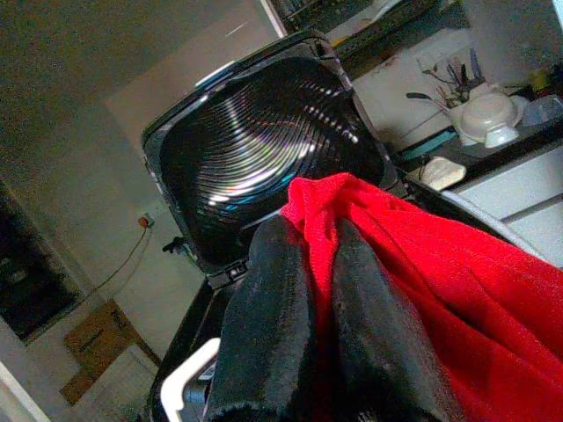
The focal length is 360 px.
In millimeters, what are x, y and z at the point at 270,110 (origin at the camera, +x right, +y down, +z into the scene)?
(-15, -185, 675)

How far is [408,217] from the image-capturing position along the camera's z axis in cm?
10.4

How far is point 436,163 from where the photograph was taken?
1.15m

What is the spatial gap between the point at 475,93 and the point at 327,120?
1.06 metres

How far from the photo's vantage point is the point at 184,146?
716mm

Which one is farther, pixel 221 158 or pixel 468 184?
pixel 468 184

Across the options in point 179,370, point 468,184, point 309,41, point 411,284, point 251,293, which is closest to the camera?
point 251,293

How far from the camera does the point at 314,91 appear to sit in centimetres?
65.7

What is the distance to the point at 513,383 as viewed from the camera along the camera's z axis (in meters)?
0.07

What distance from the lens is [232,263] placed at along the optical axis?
76.5 centimetres

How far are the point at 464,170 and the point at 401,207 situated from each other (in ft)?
3.27

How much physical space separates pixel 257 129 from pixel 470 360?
64.3cm

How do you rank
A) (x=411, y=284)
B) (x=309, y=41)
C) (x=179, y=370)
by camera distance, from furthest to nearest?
(x=309, y=41) → (x=179, y=370) → (x=411, y=284)

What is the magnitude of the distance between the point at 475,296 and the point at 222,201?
664 millimetres

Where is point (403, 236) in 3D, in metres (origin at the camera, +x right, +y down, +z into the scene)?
(0.034, 0.008, 0.097)

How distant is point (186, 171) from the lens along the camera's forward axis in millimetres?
724

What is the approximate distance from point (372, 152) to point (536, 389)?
643 millimetres

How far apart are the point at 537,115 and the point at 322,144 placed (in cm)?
65.0

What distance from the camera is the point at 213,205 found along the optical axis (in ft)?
2.40

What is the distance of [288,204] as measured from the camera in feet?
0.31

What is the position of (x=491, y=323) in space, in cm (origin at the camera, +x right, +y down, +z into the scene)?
(4.9, 2.7, 8.1)

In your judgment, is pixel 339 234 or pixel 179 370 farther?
pixel 179 370

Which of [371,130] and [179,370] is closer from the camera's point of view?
[179,370]
